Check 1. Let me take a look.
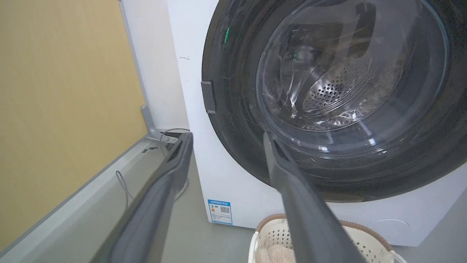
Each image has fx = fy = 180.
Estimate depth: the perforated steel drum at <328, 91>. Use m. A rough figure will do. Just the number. 0.36
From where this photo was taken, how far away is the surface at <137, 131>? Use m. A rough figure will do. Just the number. 0.98
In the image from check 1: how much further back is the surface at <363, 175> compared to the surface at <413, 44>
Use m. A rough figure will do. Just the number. 0.08
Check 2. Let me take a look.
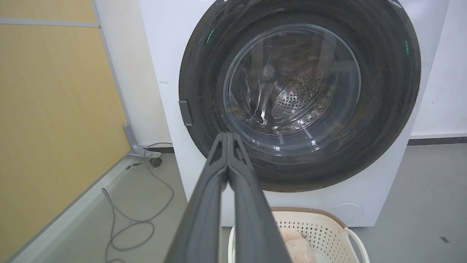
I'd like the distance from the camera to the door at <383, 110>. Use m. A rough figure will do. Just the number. 0.36
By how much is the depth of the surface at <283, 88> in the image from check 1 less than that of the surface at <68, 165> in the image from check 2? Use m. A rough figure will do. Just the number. 0.35
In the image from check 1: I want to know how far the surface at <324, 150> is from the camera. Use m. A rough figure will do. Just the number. 0.39
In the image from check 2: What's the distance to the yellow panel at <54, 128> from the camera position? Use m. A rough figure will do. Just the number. 0.67
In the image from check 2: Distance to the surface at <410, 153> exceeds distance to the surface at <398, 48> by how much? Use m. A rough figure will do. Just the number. 0.58
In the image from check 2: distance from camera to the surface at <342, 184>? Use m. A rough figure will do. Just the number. 0.49
